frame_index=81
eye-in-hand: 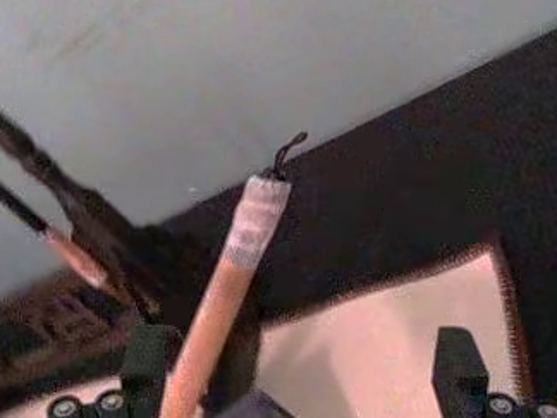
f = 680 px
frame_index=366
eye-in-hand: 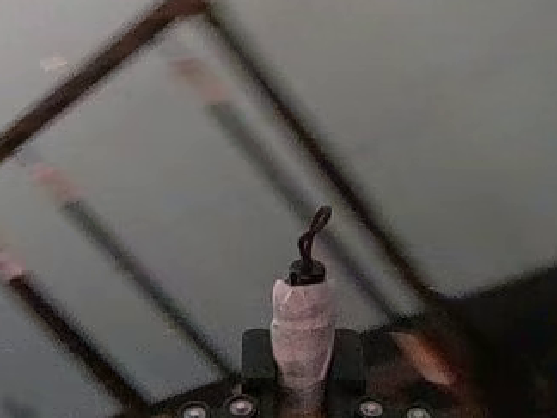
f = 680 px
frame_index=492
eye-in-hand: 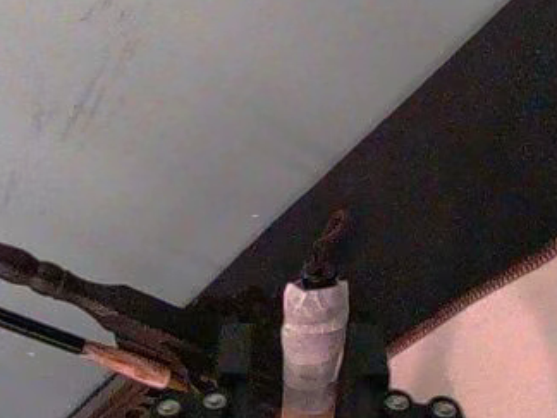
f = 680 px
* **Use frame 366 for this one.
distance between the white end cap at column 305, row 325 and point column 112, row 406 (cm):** 77.0
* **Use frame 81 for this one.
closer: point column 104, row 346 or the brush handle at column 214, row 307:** brush handle at column 214, row 307
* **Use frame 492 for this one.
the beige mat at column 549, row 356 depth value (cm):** 25.6
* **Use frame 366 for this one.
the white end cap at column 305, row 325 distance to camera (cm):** 14.3
